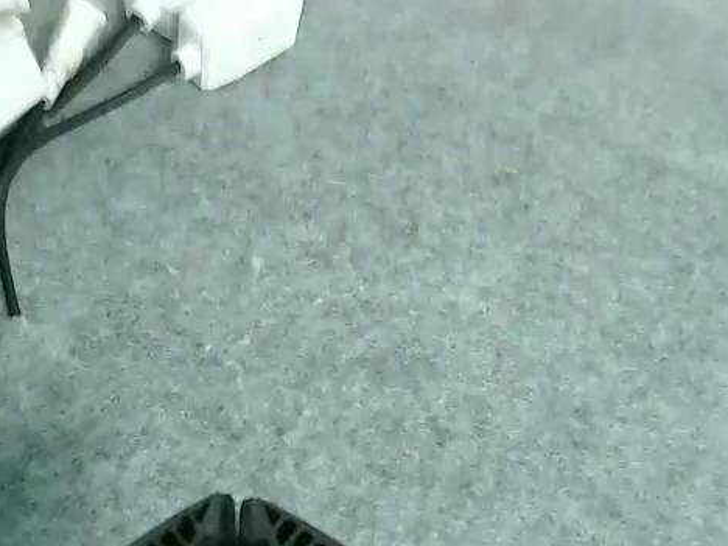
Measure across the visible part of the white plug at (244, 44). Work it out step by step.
True size: about 4.5 cm
Edge pixels: (176, 44), (293, 44)
Apparent size = 293 - 176 = 117 px
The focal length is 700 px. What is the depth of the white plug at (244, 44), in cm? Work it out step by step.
Distance from the camera = focal length * true size / apparent size = 700 * 4.5 / 117 = 26.9 cm
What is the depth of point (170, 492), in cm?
20.2
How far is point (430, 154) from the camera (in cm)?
27.1
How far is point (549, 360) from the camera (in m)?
0.253
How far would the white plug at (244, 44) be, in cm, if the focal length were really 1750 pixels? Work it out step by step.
Distance from the camera = focal length * true size / apparent size = 1750 * 4.5 / 117 = 67.3 cm
